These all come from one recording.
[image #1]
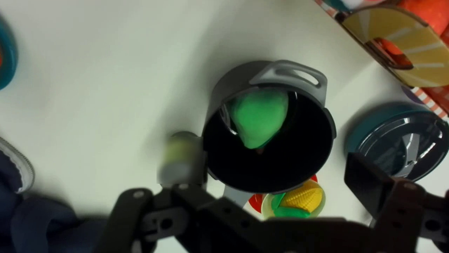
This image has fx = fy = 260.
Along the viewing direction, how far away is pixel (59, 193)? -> 34.2 cm
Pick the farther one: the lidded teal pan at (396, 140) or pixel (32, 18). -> The lidded teal pan at (396, 140)
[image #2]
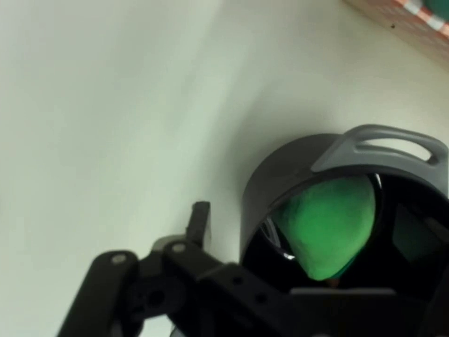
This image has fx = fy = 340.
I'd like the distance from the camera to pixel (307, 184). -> 14.8 cm
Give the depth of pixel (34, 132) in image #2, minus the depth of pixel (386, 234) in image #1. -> 14.6 cm
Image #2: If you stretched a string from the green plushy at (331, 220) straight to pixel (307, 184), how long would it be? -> 3.4 cm
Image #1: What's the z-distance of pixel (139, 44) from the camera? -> 25.5 cm
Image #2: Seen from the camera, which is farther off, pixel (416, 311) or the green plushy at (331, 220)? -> The green plushy at (331, 220)
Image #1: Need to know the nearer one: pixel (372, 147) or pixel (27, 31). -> Pixel (27, 31)
